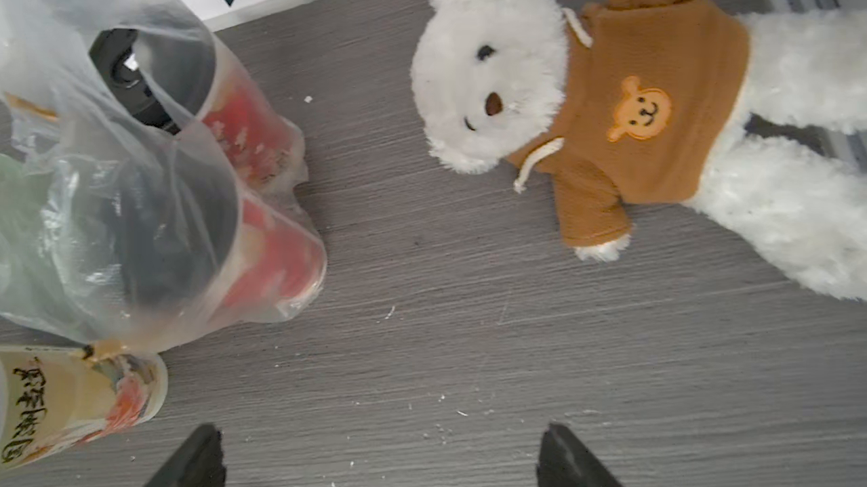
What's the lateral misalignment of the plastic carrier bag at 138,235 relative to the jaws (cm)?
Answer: Left: 10.5 centimetres.
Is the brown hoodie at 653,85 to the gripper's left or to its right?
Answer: Right.
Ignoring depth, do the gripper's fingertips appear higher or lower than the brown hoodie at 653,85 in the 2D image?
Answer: Lower.
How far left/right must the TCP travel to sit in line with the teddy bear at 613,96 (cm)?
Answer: Right: 14.2 centimetres.
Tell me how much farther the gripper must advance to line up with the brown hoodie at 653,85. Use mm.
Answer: ~220 millimetres.
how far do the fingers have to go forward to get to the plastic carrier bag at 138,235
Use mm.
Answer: ~97 millimetres.
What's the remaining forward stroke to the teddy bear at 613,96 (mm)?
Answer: ~224 millimetres.
